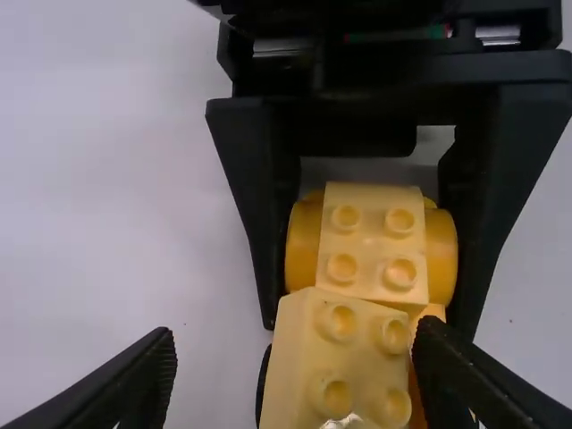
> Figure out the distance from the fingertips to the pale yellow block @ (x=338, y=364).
14 millimeters
